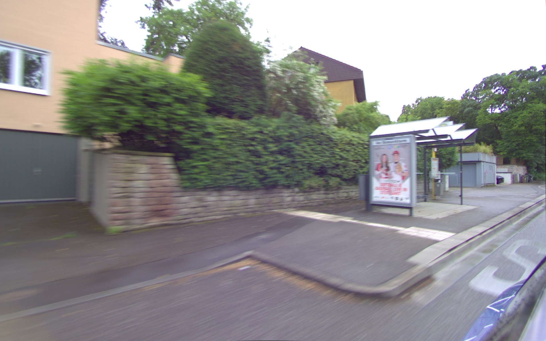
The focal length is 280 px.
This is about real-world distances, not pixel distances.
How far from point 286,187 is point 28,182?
8.23 m

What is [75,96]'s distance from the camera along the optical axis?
675 cm

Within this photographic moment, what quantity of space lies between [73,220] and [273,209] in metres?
5.40

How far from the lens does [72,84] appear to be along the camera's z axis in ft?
22.4

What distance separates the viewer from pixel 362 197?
9.20 meters

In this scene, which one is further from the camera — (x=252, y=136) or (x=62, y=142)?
(x=62, y=142)

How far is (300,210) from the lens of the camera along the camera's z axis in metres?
8.95

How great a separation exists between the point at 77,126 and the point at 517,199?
17.0m

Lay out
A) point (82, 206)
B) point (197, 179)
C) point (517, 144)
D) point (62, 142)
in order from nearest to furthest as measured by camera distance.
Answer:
point (197, 179) → point (82, 206) → point (62, 142) → point (517, 144)

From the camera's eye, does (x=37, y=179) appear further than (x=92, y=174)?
Yes

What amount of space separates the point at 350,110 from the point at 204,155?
7.94m

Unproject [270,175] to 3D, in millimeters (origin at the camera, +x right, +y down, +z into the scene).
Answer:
(32, 230, 8438)

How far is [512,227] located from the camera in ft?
23.9

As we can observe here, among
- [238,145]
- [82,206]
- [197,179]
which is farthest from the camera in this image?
[82,206]

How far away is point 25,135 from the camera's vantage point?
8926mm

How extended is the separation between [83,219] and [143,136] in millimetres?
2623

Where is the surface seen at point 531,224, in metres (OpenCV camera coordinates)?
(7.23, 1.52, 7.79)

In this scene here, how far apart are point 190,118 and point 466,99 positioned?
56.7 meters

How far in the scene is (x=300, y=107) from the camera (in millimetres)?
11192

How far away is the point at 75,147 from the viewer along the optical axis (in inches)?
386

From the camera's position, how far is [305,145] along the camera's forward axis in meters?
9.57

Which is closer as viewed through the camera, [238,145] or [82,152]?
[238,145]

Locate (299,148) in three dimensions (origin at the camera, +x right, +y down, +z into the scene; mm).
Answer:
(1011, -591, 9399)
